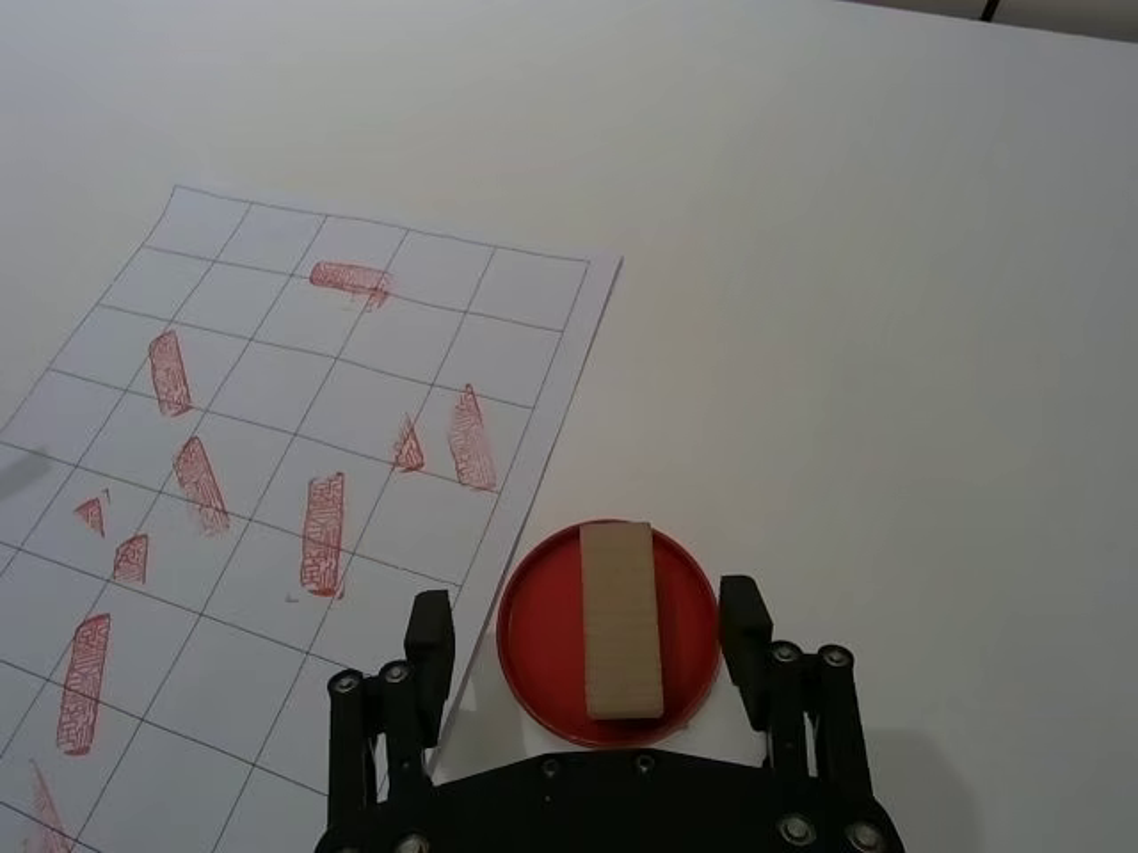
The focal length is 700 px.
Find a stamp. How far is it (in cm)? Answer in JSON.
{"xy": [93, 635], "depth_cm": 22.4}
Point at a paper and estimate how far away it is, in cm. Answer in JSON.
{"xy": [290, 434], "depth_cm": 25.0}
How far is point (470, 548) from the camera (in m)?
0.225
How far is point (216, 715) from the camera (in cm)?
21.0
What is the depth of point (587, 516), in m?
0.226
